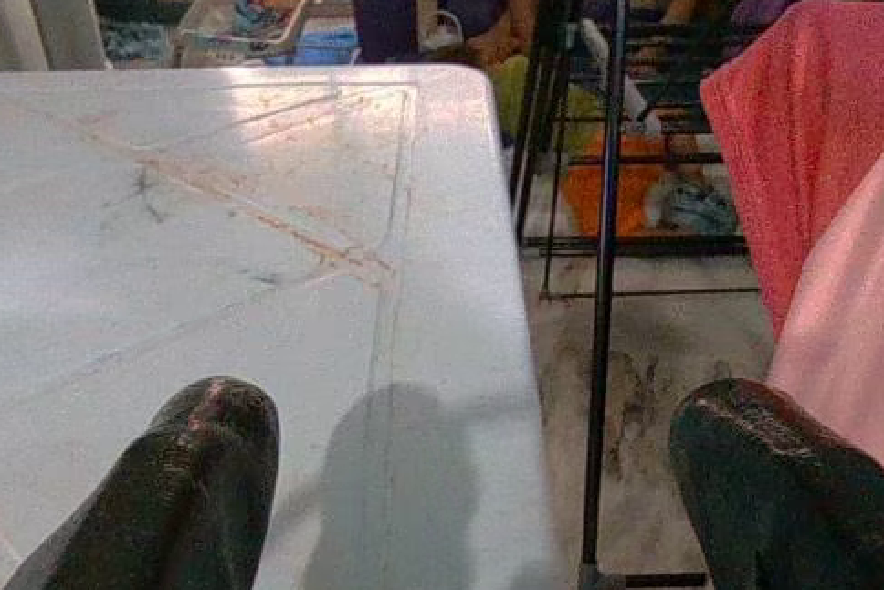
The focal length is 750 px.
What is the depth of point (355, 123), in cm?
30.8
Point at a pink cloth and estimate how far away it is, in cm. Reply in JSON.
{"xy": [813, 103], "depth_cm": 39.7}
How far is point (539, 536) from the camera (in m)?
0.141
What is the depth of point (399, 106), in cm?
32.3
